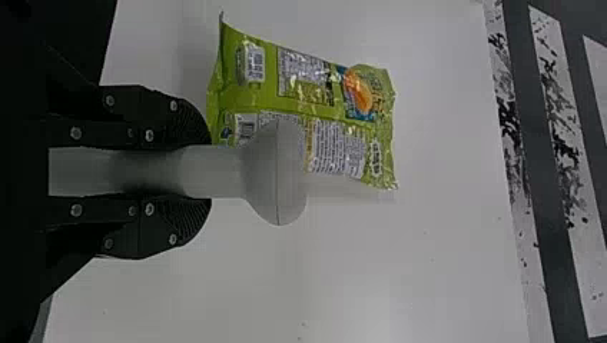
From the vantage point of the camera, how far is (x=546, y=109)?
6.837ft

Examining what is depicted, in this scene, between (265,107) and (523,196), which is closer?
(265,107)

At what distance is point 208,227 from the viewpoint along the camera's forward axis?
11.91 inches

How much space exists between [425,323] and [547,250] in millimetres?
1850

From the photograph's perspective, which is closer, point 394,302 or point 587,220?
point 394,302

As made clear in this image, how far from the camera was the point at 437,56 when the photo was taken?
1.695ft

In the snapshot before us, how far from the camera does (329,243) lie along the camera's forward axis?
0.358 metres

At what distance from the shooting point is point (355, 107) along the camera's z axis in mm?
355

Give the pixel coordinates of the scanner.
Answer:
(275,172)

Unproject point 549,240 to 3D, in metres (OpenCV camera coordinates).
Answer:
(1.393, 0.410, 1.783)

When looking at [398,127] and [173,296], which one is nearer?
[173,296]

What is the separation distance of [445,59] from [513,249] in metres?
0.331

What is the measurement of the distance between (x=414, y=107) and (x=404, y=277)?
24.5 cm

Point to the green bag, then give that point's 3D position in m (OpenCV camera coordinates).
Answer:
[308,86], at (0.000, -0.088, 0.327)

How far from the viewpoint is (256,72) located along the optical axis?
0.994 feet

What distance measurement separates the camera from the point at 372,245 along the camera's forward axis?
15.09 inches

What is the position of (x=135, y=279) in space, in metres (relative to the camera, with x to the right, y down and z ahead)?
(-0.150, 0.095, 0.267)

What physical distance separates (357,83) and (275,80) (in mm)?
107

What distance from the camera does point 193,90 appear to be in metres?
0.328
